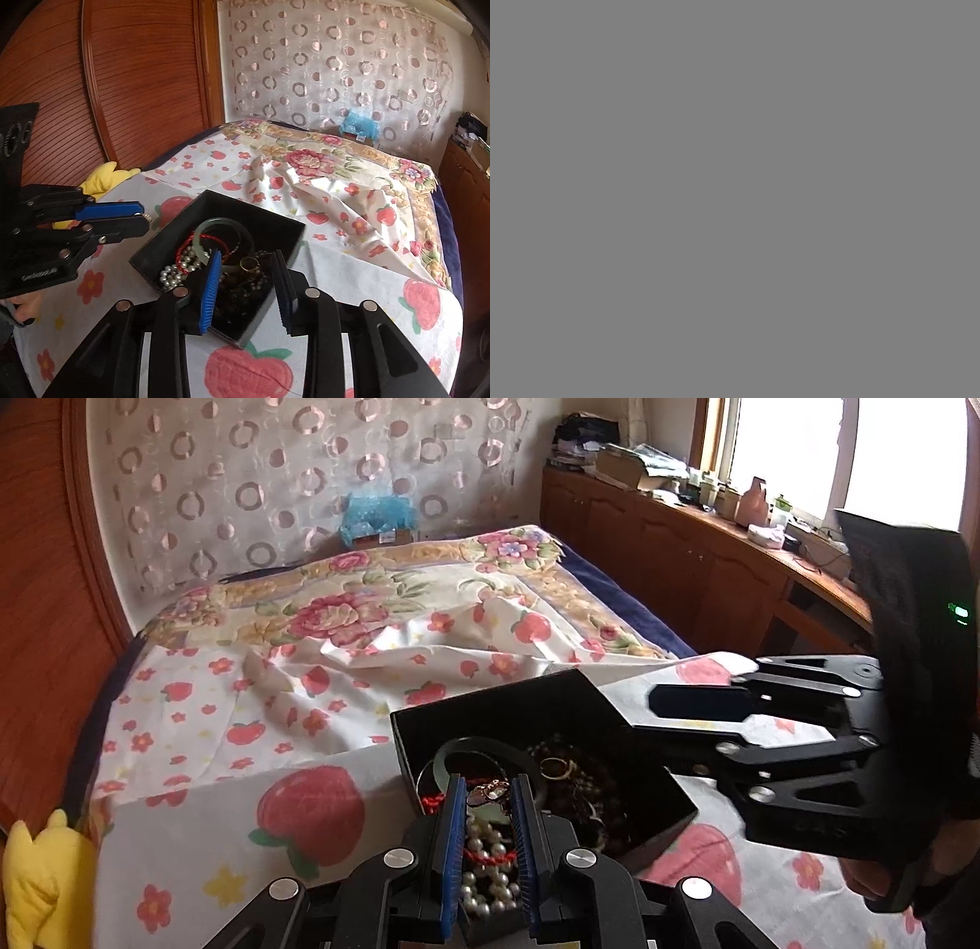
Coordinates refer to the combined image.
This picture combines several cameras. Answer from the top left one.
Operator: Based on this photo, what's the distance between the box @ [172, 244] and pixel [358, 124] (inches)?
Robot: The distance of the box @ [172, 244] from pixel [358, 124] is about 73.5 inches.
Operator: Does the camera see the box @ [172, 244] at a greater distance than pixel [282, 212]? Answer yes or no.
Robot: no
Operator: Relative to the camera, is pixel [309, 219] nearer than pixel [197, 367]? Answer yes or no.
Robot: no
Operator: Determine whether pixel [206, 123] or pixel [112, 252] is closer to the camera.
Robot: Depth-wise, of pixel [206, 123] and pixel [112, 252], the nearer is pixel [112, 252].
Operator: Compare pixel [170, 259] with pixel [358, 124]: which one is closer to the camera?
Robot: Depth-wise, of pixel [170, 259] and pixel [358, 124], the nearer is pixel [170, 259].
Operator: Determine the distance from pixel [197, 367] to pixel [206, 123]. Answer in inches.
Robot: The estimated distance from pixel [206, 123] to pixel [197, 367] is 52.1 inches.
